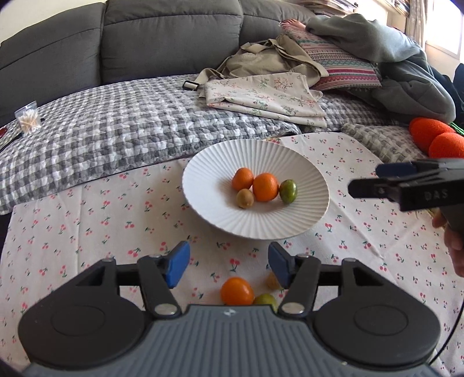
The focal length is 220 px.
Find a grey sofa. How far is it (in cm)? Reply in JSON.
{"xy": [174, 38], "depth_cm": 64.3}
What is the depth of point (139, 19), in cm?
58.6
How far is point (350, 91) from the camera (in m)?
0.601
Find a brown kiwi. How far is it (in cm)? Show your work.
Pixel: (245, 198)
Endpoints: (245, 188), (245, 208)
Span in pixels = 208 - 188 = 20 px
Real span ~ 2.7 cm
Depth = focal length * real span / span in pixels = 220 * 2.7 / 20 = 29.7 cm
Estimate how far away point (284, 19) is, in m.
0.773
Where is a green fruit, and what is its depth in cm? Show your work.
Pixel: (288, 190)
Endpoints: (284, 180), (292, 202)
Span in pixels = sqrt((292 - 284)**2 + (202 - 180)**2) = 23 px
Real span ~ 3.3 cm
Depth = focal length * real span / span in pixels = 220 * 3.3 / 23 = 31.6 cm
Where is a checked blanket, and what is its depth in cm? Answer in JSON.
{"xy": [116, 130], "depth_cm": 36.3}
